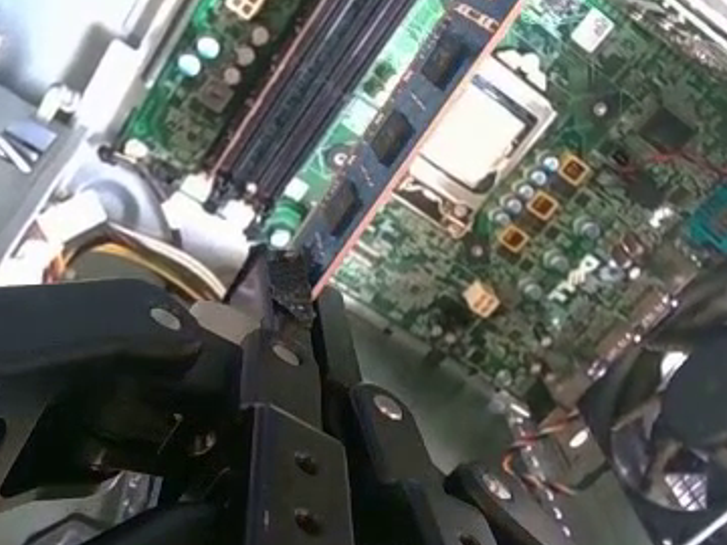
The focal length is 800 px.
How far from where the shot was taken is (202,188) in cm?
32.0

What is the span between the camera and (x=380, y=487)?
0.340ft

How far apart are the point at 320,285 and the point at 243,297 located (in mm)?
16

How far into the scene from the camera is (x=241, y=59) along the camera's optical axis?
0.306 meters

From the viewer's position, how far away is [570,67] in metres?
0.336

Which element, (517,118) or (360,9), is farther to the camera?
(517,118)

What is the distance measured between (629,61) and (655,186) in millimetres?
56

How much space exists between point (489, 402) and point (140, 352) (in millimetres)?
320

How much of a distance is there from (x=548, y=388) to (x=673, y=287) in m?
0.070

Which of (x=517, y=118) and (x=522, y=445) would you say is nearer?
(x=517, y=118)

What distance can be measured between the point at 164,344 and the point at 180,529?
0.102ft

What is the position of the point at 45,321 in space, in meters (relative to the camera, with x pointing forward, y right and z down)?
(0.093, -0.039, 0.006)

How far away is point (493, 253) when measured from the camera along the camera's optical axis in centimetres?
36.8

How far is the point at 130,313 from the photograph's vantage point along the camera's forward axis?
106 mm

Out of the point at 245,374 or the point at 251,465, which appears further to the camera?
the point at 245,374

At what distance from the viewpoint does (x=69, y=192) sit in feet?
1.047

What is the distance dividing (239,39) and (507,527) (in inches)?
9.80

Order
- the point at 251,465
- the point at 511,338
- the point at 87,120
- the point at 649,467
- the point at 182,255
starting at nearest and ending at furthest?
the point at 251,465
the point at 649,467
the point at 87,120
the point at 182,255
the point at 511,338

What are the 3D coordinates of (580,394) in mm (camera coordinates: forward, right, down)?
(360, 94, 54)

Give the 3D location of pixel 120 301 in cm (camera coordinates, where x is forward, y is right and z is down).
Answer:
(10.7, -3.3, 0.4)

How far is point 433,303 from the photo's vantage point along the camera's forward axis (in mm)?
377

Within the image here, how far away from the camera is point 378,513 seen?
0.333 feet

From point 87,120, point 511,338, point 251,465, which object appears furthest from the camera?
point 511,338
